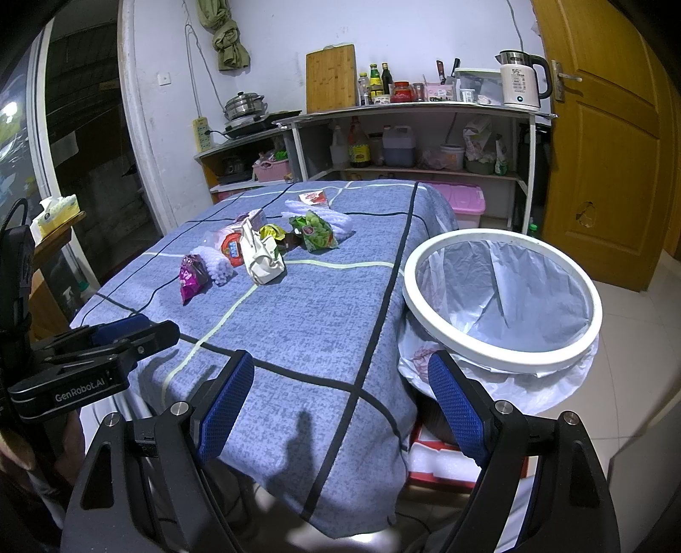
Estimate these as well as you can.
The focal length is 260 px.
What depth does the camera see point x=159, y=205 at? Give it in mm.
Maybe 1239 mm.
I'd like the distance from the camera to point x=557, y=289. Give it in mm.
261 mm.
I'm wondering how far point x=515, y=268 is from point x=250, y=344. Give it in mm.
367 mm or so.
